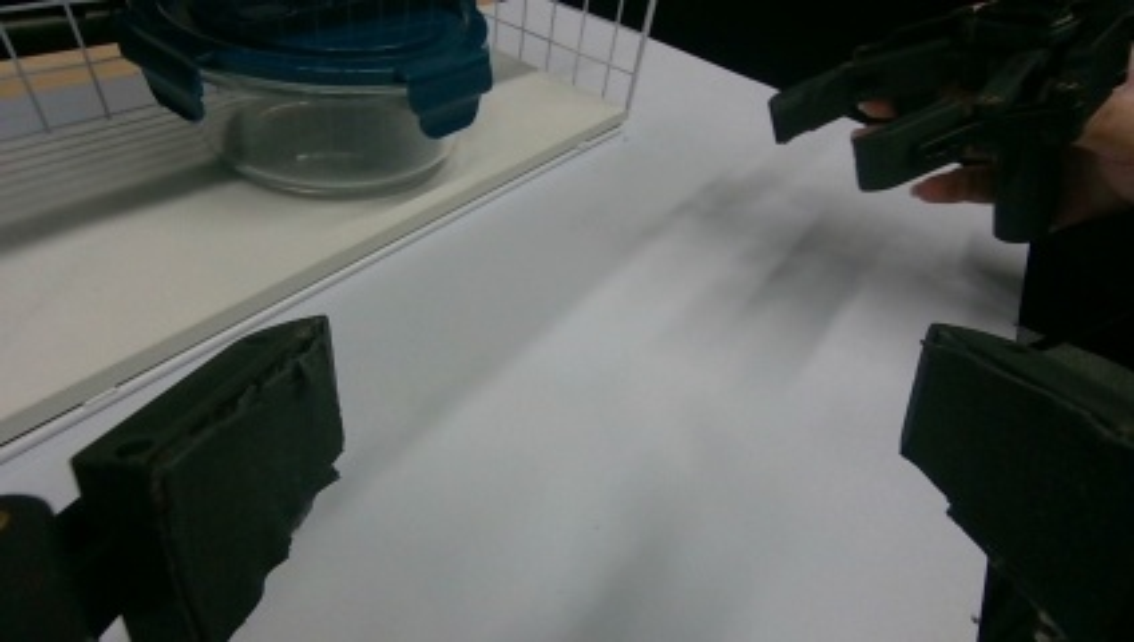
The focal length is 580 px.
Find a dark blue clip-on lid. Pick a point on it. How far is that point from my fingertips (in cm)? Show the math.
Where the fingertips would meet: pixel (619, 354), depth ≈ 11.2 cm
Dark blue clip-on lid: pixel (327, 44), depth ≈ 23.2 cm
Forward = object depth - fingertip depth = 23.2 - 11.2 = 12.0 cm
Right of the fingertips ≈ -10.6 cm
Down from the fingertips ≈ -11.8 cm
Straight-line distance = √(forward² + right² + down²) = √(12.0² + (-10.6)² + (-11.8)²) = 19.9 cm
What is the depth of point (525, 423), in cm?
21.6
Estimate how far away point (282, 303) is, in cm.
23.4
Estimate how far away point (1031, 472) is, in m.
0.066
